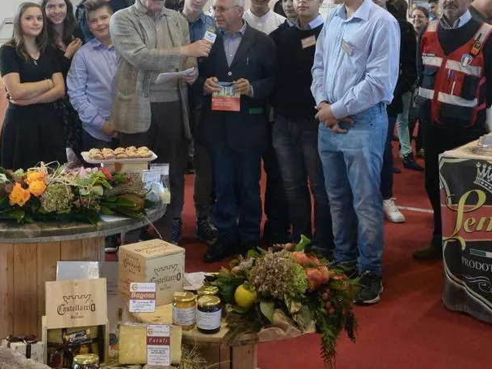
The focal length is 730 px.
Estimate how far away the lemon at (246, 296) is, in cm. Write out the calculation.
Edges: (245, 284), (245, 307)
True span: about 7.4 cm
Span in pixels = 307 - 284 = 23 px
Depth = focal length * true span / span in pixels = 730 * 7.4 / 23 = 234.9 cm
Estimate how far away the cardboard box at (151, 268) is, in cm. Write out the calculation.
Edges: (117, 272), (185, 272)
True span: about 22.0 cm
Span in pixels = 185 - 117 = 68 px
Depth = focal length * true span / span in pixels = 730 * 22.0 / 68 = 236.2 cm
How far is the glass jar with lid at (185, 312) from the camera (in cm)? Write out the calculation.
Edges: (184, 290), (184, 329)
True span: about 11.8 cm
Span in pixels = 329 - 290 = 39 px
Depth = focal length * true span / span in pixels = 730 * 11.8 / 39 = 220.9 cm
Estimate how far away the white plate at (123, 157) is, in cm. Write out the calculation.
Edges: (83, 157), (156, 157)
True span: about 29.4 cm
Span in pixels = 156 - 83 = 73 px
Depth = focal length * true span / span in pixels = 730 * 29.4 / 73 = 294.0 cm
